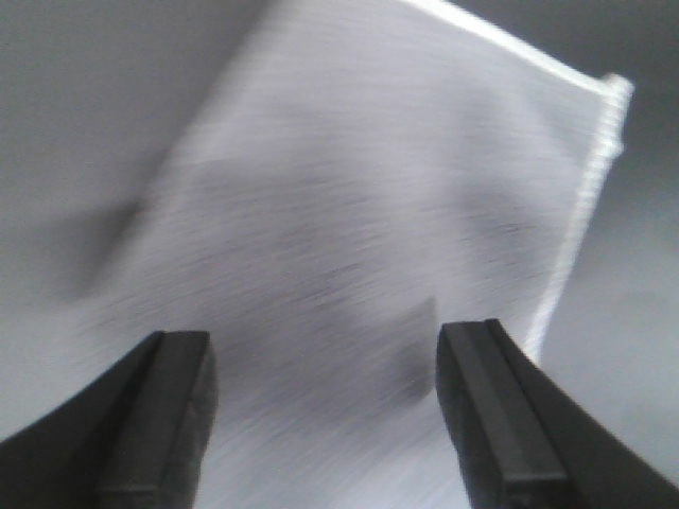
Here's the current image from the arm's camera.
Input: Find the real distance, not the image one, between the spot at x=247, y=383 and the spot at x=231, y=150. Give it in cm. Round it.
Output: Roughly 6 centimeters in a straight line.
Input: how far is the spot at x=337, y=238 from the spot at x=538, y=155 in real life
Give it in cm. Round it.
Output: They're about 7 centimeters apart.
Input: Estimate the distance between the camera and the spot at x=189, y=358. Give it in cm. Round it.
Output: About 10 centimeters from the camera.
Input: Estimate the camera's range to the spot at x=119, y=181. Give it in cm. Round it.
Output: 15 centimeters or so.
